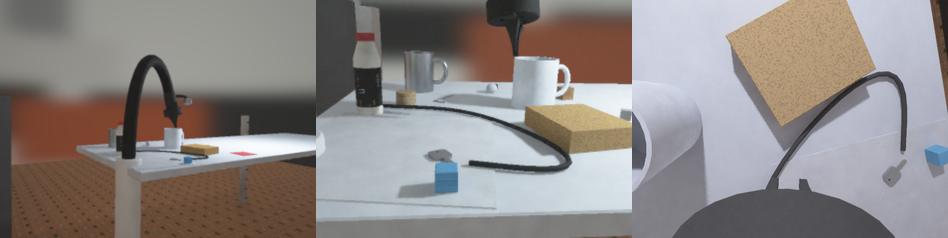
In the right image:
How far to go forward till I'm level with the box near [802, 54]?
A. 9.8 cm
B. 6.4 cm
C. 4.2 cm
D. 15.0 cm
A

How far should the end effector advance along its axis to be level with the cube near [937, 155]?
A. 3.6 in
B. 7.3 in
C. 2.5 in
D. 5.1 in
D

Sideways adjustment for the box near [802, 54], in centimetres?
1.2 cm to the right

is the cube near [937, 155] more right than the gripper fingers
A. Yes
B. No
A

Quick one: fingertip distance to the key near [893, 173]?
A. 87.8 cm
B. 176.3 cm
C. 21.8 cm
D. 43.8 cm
C

